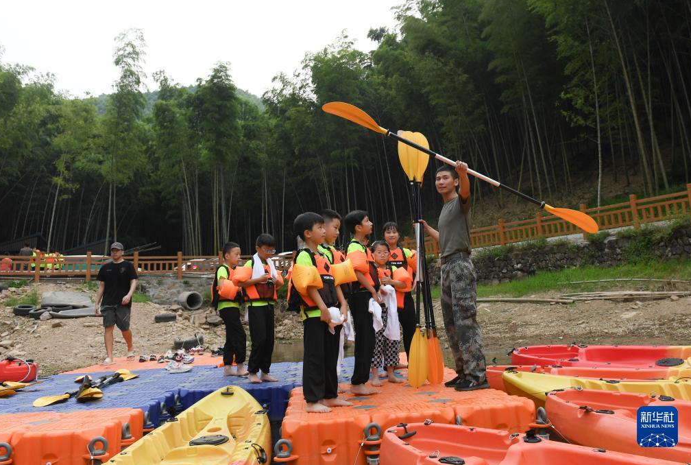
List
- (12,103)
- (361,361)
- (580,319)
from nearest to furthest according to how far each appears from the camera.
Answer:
(361,361), (580,319), (12,103)

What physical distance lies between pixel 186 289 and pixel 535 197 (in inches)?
486

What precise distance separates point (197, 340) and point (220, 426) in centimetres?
599

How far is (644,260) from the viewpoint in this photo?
374 inches

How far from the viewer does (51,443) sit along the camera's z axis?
244 centimetres

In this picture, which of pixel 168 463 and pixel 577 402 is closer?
pixel 168 463

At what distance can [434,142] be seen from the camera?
18194mm

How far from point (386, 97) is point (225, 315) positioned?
15.2m

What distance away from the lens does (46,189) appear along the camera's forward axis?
21637 millimetres

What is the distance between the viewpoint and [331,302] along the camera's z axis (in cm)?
306

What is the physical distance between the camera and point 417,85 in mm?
16601

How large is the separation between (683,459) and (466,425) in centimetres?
100

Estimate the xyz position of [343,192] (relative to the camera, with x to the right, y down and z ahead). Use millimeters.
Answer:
(-81, -1898, 21543)

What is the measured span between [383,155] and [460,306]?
1699cm

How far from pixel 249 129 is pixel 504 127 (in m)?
11.3

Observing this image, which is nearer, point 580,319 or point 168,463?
point 168,463

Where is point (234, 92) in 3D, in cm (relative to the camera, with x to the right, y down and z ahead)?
(-417, -522, 1705)

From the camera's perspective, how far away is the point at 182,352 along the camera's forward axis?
6565 millimetres

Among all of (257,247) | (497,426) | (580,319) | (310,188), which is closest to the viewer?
(497,426)

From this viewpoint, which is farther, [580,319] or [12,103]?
[12,103]

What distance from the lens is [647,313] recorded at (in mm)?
7430

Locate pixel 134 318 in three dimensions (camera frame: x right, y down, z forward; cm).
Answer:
(-535, 218, 1159)

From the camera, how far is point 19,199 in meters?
22.2
